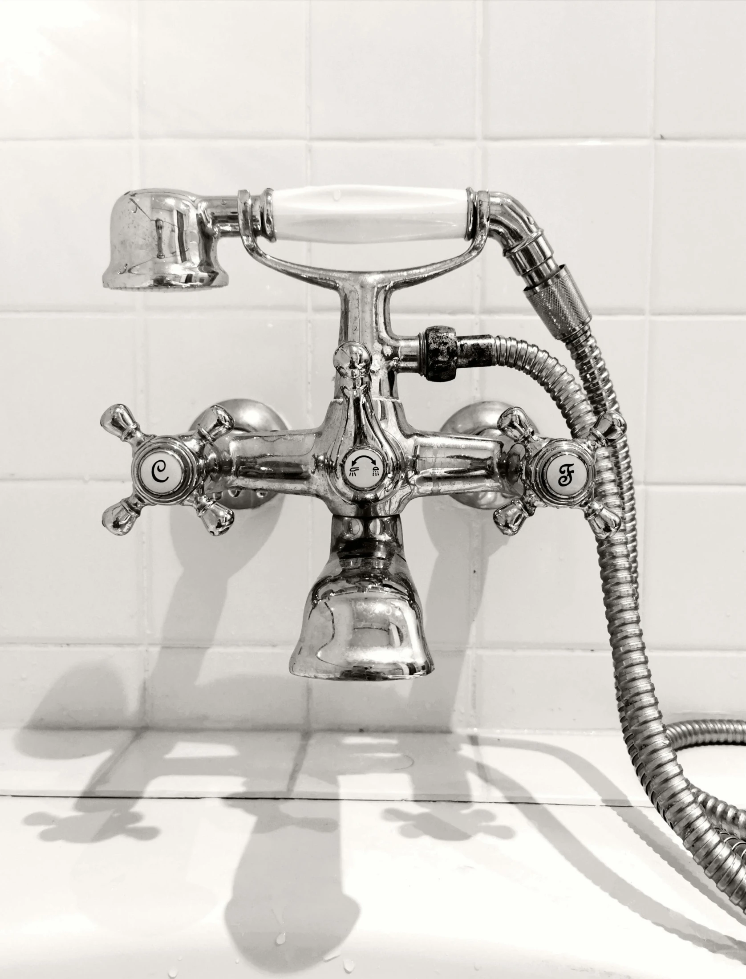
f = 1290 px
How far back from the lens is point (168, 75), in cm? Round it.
Roughly 86 cm.
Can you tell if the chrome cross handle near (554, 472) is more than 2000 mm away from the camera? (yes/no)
No.
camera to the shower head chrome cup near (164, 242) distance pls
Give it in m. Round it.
Approximately 0.72 m.
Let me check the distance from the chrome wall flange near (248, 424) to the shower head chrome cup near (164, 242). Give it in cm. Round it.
approx 17 cm
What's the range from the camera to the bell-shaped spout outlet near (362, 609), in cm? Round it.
It's 67 cm away.
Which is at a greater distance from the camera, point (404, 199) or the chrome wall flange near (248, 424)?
The chrome wall flange near (248, 424), by depth.
